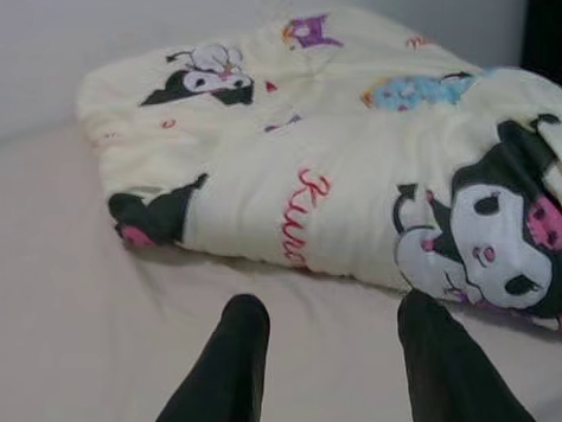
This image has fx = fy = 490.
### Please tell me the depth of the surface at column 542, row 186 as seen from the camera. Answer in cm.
36.8 centimeters

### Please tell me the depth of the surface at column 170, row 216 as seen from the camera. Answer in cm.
50.2 centimeters

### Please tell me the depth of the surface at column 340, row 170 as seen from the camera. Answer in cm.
45.1 centimeters

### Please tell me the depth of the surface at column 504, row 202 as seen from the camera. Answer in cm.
38.0 centimeters

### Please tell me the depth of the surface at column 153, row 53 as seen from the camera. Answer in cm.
89.8 centimeters

